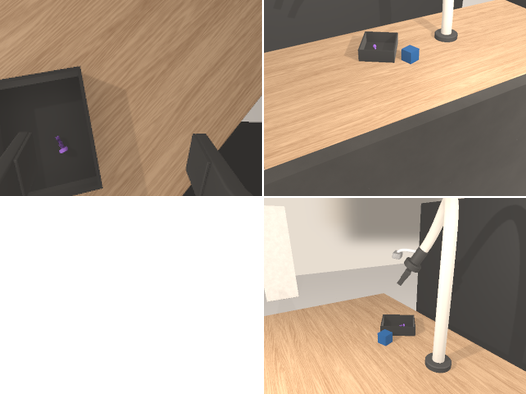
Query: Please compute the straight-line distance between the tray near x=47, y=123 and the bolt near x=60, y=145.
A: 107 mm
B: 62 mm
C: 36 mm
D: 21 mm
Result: C: 36 mm
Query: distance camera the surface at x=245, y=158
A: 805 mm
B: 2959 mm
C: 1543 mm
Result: A: 805 mm
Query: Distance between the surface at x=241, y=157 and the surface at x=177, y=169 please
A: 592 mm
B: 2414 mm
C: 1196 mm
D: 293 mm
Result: A: 592 mm
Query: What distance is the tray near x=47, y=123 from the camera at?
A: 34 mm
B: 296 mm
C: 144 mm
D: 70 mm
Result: B: 296 mm
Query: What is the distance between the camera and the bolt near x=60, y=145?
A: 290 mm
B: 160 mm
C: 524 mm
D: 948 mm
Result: A: 290 mm
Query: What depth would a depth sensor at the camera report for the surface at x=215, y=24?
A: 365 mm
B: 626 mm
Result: A: 365 mm
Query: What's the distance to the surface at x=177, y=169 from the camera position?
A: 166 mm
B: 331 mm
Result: B: 331 mm
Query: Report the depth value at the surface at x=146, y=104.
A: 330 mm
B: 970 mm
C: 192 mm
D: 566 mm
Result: A: 330 mm
